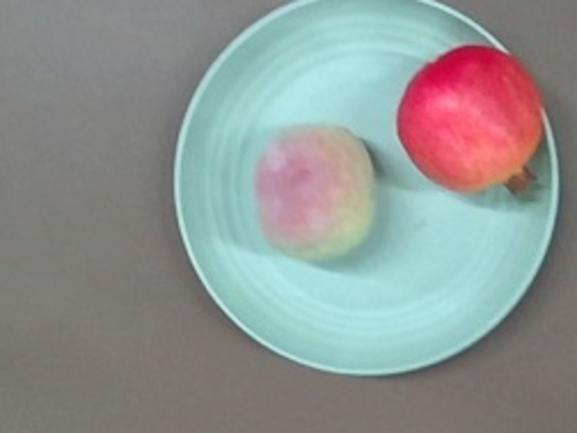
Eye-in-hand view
[request] Passing an item from the spot of the red fruit at pixel x=470, y=115 to the spot of the pale pink-blushed fruit at pixel x=312, y=172, which image direction does it move: right or left?
[reply] Left
[request] Which edge of the image, left or right, should be trimmed inward to remove the red fruit at pixel x=470, y=115 while keeping the pale pink-blushed fruit at pixel x=312, y=172?
[reply] Right
[request] Using clock directions with 12 straight ahead, is the green plate at pixel x=445, y=264 nearer 9 o'clock or 3 o'clock for someone behind the camera facing the same way?
[reply] 3 o'clock
